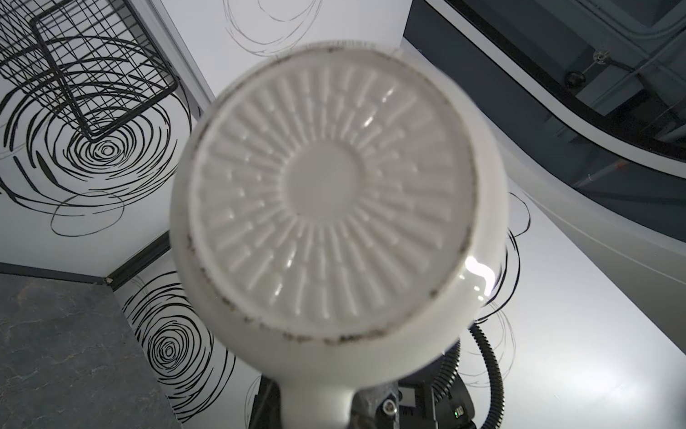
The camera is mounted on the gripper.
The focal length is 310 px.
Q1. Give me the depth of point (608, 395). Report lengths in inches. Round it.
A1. Around 27 in.

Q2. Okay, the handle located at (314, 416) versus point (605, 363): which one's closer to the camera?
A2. The handle located at (314, 416).

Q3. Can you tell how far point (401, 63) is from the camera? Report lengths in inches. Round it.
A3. Around 3 in.

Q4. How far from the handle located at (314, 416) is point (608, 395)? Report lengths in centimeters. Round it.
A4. Around 89 cm.

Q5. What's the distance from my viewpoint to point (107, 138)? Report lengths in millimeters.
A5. Around 453 mm.

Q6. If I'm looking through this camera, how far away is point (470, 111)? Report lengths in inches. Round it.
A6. Around 3 in.

